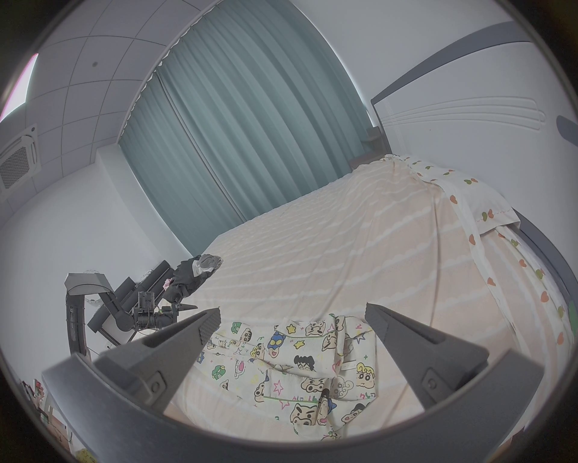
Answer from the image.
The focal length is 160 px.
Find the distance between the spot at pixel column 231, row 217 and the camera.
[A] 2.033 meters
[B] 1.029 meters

A

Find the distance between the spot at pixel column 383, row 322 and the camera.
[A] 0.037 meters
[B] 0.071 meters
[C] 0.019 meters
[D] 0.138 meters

B

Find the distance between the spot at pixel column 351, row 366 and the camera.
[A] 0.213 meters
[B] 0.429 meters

A

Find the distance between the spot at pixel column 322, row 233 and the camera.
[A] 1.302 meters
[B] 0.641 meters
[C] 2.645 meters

B

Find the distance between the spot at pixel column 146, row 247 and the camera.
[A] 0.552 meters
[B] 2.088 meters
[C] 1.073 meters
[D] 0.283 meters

B

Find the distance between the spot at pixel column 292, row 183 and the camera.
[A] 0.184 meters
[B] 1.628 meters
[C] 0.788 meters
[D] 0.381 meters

B

